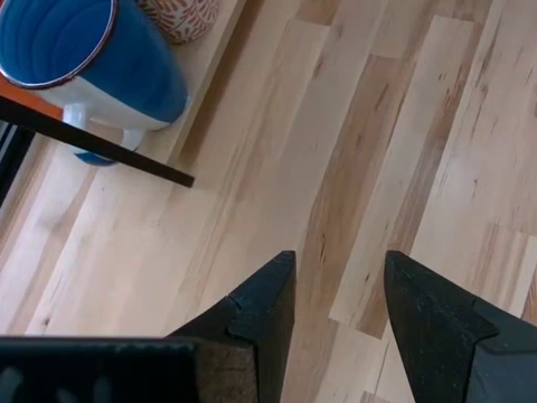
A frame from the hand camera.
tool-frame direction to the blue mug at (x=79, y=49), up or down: Up.
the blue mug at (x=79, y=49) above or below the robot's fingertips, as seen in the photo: Above.
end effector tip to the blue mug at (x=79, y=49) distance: 26 centimeters.
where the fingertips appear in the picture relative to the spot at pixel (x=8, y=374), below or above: Above.
